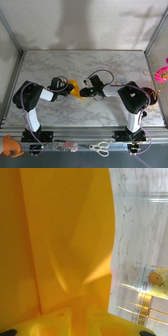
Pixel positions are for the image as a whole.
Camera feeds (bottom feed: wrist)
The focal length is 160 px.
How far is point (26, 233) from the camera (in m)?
0.063
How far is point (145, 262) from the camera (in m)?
0.369
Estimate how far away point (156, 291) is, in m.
0.366
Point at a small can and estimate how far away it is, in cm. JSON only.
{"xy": [156, 283], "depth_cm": 36.1}
